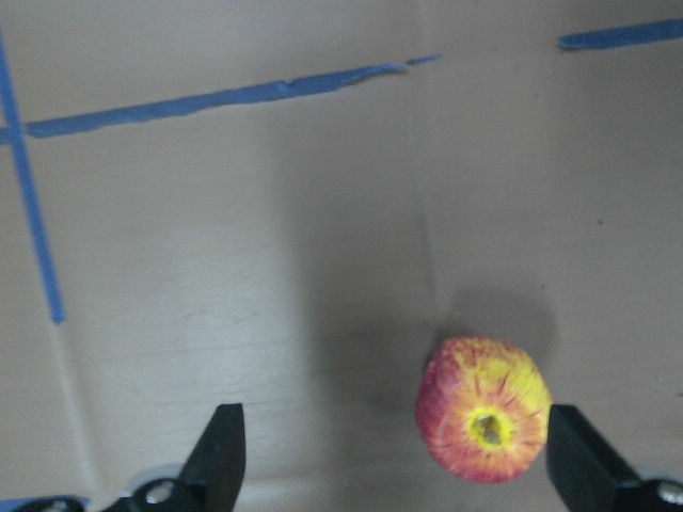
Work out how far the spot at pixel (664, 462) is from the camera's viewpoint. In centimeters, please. 32.3
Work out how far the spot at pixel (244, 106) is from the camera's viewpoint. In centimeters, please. 30.8
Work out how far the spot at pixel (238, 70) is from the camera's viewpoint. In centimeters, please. 30.5
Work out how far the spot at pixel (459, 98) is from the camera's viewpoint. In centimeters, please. 29.9
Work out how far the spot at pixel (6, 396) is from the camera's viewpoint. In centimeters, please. 34.6
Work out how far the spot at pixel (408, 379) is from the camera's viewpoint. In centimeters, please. 32.6
